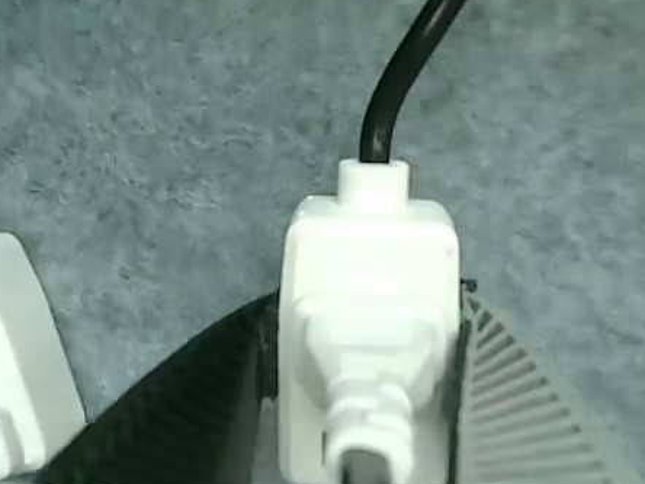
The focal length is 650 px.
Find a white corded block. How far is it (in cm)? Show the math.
Pixel: (371, 272)
Edge pixels: (362, 447), (377, 164)
Size in pixels = √((377 − 362)² + (447 − 164)²) = 283 px
Real size ≈ 4.5 cm
Distance = focal length × real size / size in pixels = 650 × 4.5 / 283 = 10.3 cm
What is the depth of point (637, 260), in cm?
13.2
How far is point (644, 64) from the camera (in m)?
0.126
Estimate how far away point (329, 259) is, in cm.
10.8
